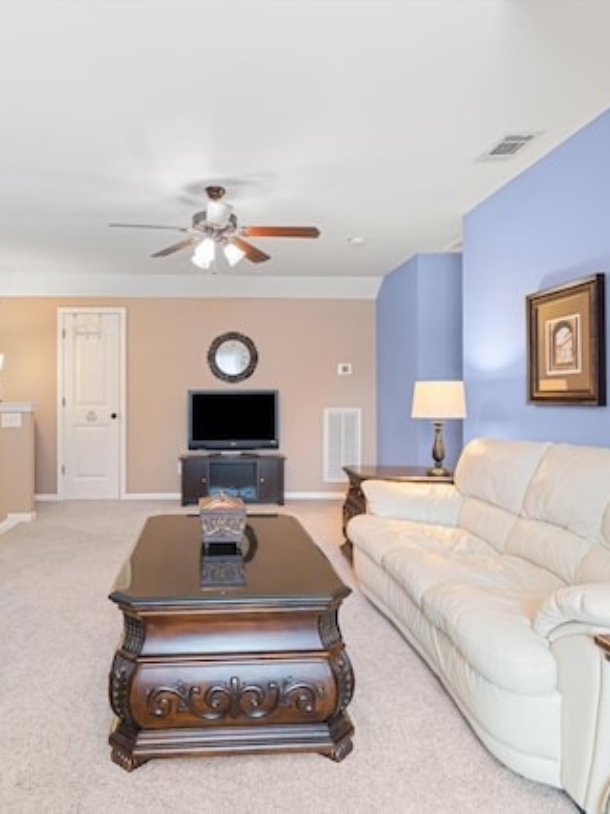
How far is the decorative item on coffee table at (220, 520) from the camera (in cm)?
244.9
